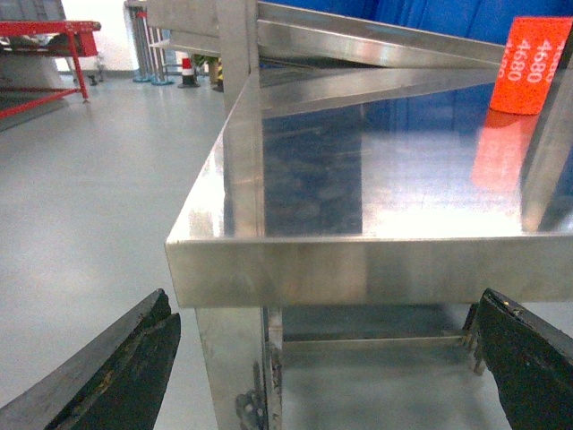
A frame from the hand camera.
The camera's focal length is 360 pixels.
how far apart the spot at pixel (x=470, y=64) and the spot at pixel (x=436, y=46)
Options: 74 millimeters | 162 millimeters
74 millimeters
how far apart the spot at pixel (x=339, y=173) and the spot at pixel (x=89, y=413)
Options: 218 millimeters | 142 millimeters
218 millimeters
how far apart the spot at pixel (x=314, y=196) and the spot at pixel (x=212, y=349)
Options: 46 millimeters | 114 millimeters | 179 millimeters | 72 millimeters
114 millimeters
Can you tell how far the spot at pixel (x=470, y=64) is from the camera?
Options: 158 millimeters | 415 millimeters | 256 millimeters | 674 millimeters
674 millimeters
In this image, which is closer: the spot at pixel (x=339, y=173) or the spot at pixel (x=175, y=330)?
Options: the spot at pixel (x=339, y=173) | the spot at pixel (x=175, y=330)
the spot at pixel (x=175, y=330)
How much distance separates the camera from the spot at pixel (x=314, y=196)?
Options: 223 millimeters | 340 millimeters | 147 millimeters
223 millimeters
